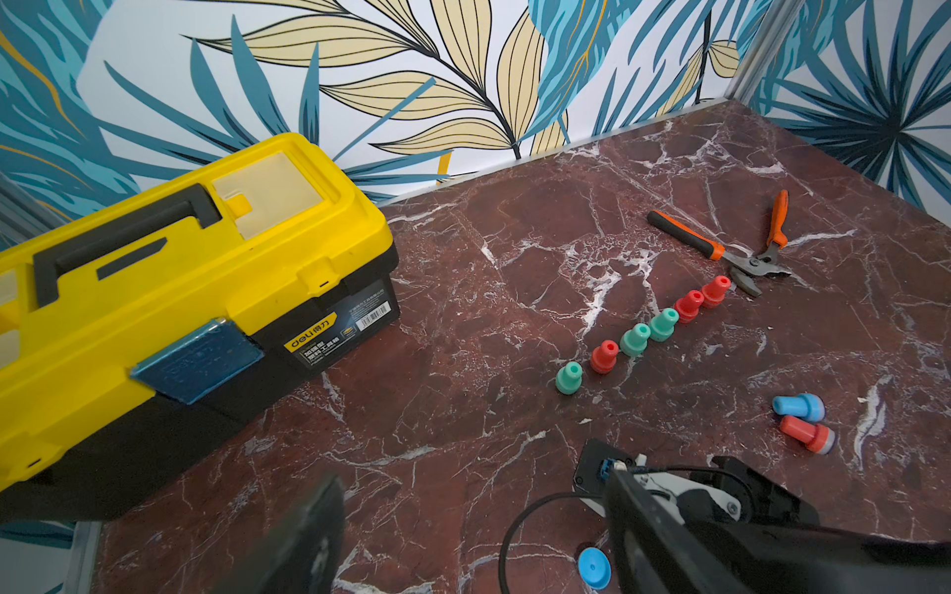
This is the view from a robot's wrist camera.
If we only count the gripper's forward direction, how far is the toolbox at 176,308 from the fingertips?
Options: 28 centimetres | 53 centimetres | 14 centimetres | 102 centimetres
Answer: 14 centimetres
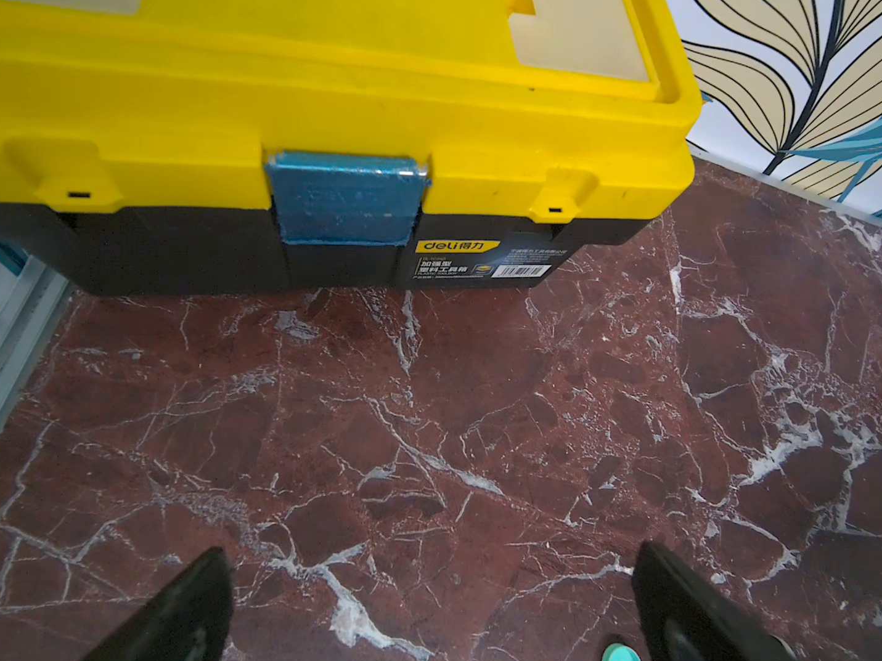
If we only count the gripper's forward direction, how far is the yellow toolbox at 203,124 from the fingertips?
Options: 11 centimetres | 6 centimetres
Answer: 11 centimetres
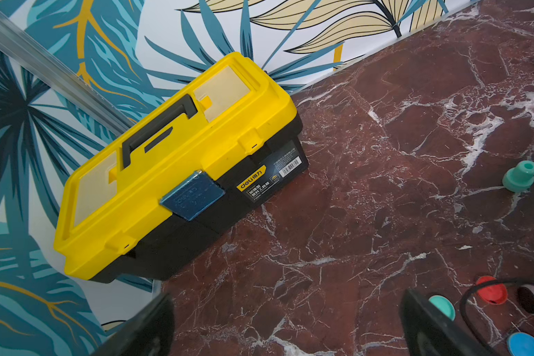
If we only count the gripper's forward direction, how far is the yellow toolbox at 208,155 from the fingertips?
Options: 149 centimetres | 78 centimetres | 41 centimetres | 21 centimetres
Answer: 21 centimetres
